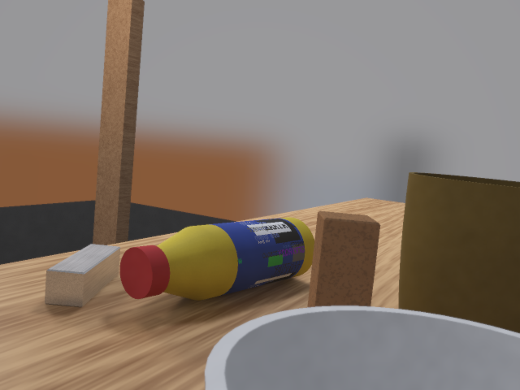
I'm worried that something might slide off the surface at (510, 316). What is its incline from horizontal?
Approx. 85 deg
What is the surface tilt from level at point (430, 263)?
Approx. 87 deg
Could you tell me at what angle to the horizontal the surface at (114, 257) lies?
Approx. 89 deg
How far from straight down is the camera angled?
Approx. 84 deg
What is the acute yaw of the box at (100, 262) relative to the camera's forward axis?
Approx. 0 deg
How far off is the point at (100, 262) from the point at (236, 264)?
Approx. 8.6 centimeters
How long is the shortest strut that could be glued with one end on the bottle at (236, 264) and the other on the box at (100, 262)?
Approx. 1.8 centimeters
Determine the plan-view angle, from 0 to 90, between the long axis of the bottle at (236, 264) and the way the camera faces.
Approx. 38 deg
